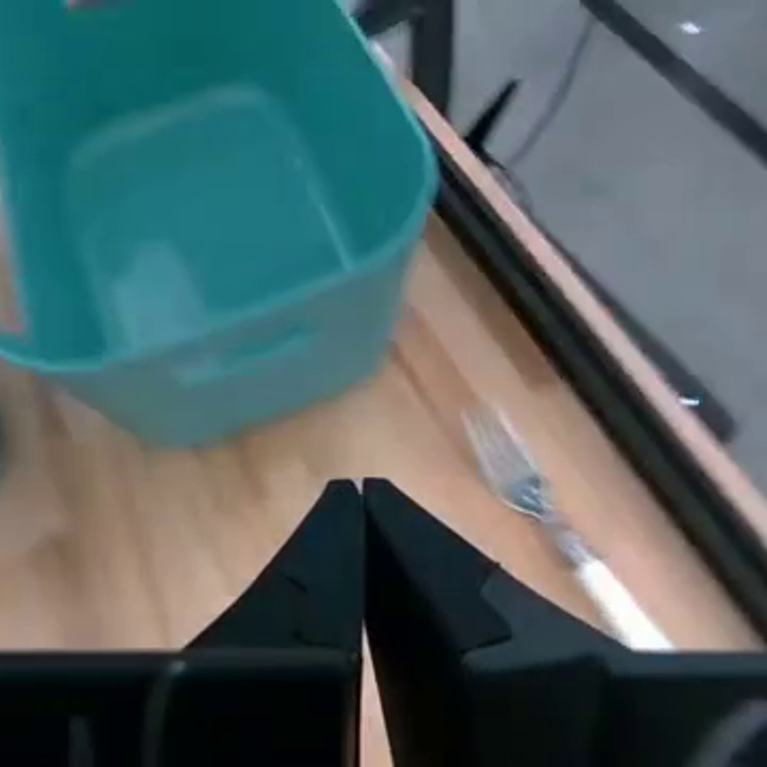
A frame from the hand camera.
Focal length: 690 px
gripper line-up move for the white handle at [635, 629] (m) ... right 0.128, then down 0.139
the blue bin at [214, 150] forward separation from the jaw tips along the approach axis (m) ... 0.370
the fork at [512, 476] from gripper fingertips (m) ... 0.233
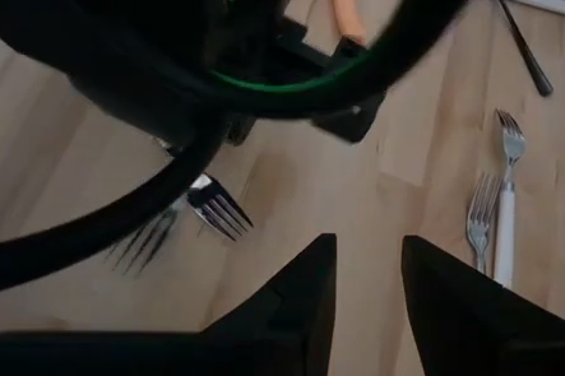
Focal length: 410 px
the white-handled fork at [512, 133] forward separation from the jaw tips along the approach axis (m) ... 0.284
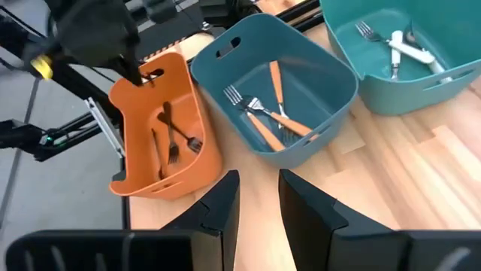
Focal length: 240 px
the teal bin at [261, 41] forward separation from the jaw tips along the approach axis (m) ... 0.441
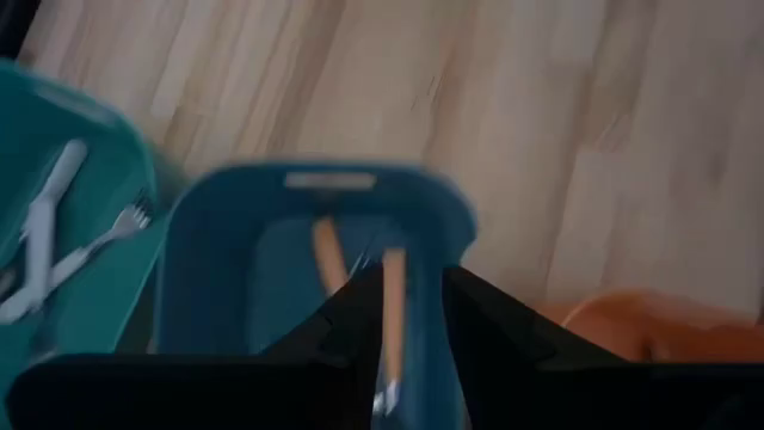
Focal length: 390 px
the handle at [75, 149] forward separation from the jaw tips along the approach axis (m) ... 0.236
